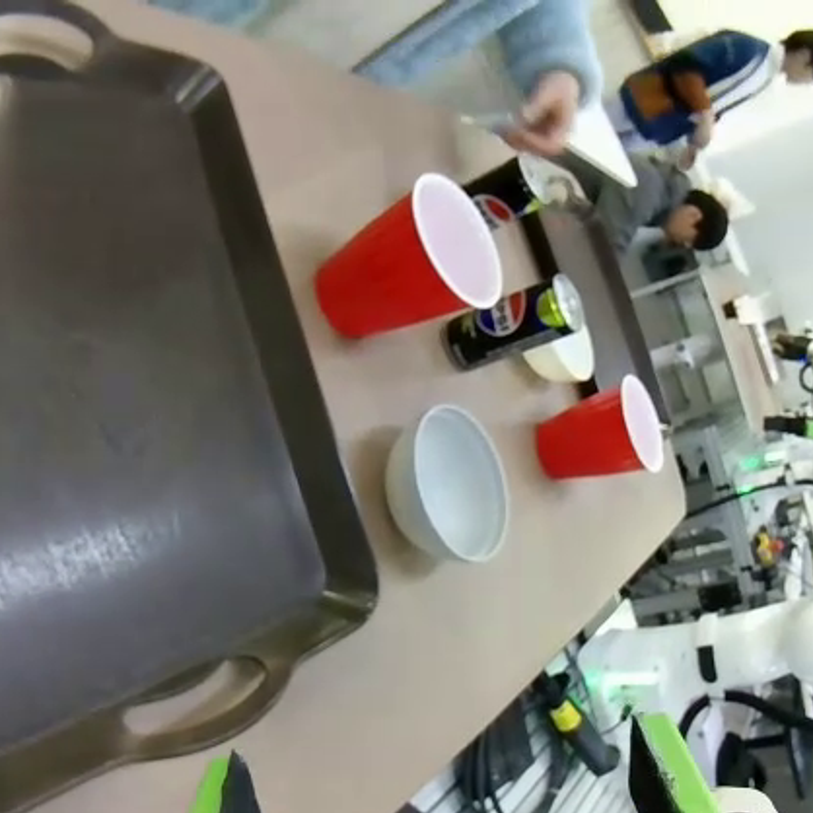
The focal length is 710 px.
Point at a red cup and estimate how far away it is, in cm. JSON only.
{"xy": [424, 261], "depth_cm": 41.5}
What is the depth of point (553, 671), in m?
0.939
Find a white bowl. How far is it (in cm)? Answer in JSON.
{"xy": [467, 516], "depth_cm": 54.2}
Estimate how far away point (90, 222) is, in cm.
33.3
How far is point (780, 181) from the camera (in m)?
3.398
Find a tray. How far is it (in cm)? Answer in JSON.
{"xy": [96, 506], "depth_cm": 30.6}
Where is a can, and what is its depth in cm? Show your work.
Location: (528, 319)
Edges: (449, 352), (578, 298)
Size in pixels = sqrt((578 - 449)**2 + (352 - 298)**2) = 140 px
True size ~ 12.0 cm
Depth = focal length * true size / size in pixels = 710 * 12.0 / 140 = 60.9 cm
